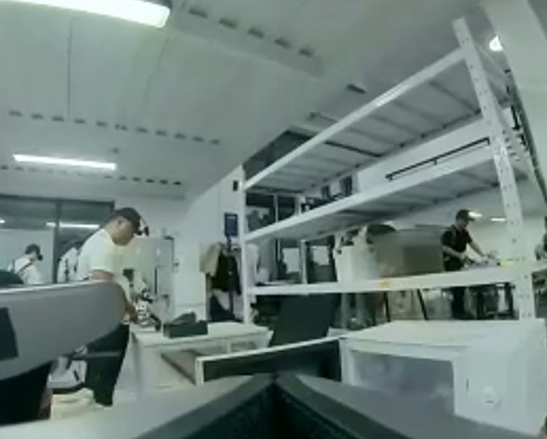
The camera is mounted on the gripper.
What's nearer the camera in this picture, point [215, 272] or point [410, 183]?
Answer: Point [410, 183] is closer to the camera.
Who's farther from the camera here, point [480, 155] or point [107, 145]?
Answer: Point [107, 145] is the more distant one.
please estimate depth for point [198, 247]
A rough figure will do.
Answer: 5.2 m, roughly.
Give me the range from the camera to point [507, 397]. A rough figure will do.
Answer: It's 0.4 m away.
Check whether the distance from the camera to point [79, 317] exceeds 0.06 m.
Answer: Yep
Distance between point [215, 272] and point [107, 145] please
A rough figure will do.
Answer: Somewhere around 2.5 m.
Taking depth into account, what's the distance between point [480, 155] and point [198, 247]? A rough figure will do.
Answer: 4.7 m
